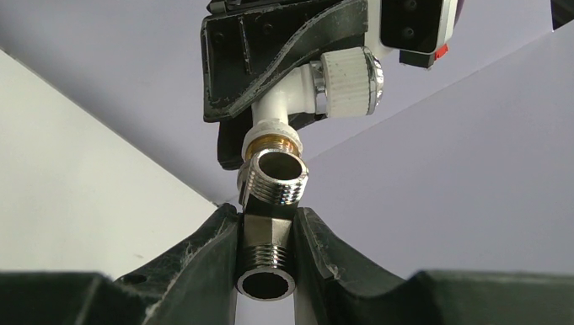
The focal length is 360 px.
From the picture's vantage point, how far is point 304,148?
0.991m

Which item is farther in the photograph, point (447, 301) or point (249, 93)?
point (249, 93)

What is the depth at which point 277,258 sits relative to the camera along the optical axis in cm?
11.5

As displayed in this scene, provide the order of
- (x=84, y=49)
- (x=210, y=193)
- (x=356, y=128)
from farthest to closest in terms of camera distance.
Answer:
(x=210, y=193), (x=356, y=128), (x=84, y=49)

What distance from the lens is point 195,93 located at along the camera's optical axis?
0.813m

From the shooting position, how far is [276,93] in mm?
197

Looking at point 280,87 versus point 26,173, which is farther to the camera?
point 26,173

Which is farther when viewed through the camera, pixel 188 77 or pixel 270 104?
pixel 188 77

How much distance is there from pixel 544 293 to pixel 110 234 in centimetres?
72.6

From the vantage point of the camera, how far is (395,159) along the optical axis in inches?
34.20

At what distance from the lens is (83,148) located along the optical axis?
27.43 inches

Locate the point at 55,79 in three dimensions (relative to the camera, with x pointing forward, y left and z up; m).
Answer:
(0.735, 0.482, 0.173)

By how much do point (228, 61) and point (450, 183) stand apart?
0.676 metres

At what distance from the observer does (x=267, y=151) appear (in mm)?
132

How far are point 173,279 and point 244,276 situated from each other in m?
0.044

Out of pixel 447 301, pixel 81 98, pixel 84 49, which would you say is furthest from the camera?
pixel 81 98

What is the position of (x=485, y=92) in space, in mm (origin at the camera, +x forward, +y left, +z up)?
(828, -443, 157)

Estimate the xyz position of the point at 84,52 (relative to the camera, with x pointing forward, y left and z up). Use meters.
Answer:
(0.706, 0.402, 0.219)

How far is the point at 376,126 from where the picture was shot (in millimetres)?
956

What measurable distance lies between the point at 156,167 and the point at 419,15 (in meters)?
0.764

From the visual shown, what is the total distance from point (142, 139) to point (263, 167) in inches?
32.85

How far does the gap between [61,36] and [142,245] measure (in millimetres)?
432

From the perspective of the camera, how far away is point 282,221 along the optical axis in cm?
12.7
